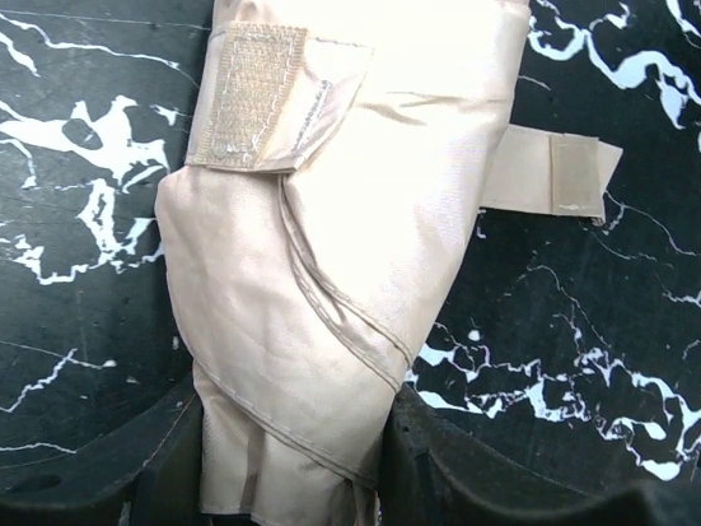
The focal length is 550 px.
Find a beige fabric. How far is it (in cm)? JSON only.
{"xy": [318, 203], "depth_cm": 10.1}
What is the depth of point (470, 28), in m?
0.105
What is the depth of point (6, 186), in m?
0.131
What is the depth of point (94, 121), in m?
0.138
